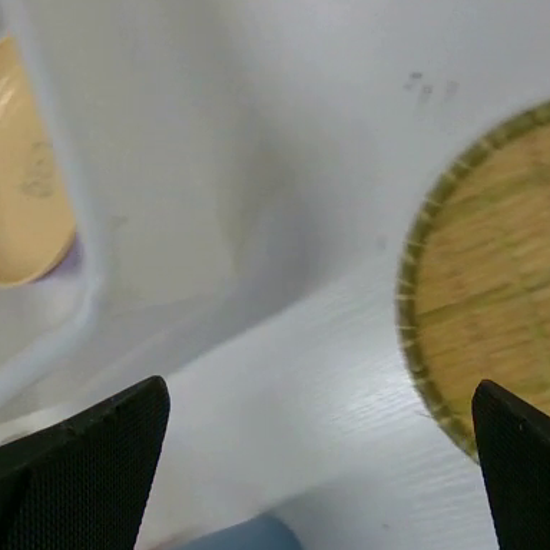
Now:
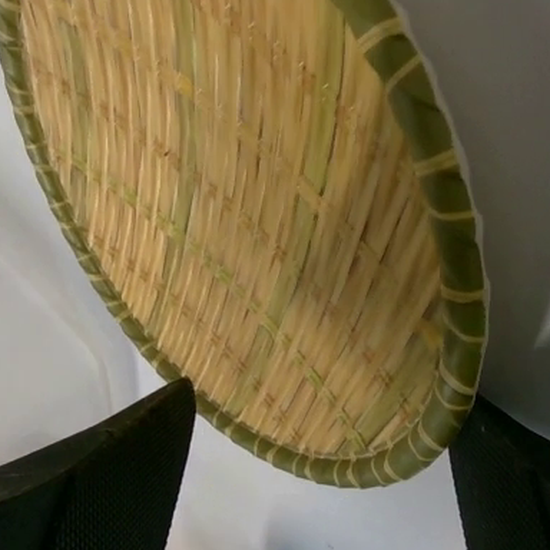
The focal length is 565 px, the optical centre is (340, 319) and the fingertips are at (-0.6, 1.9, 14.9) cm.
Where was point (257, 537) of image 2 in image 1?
[278, 495]
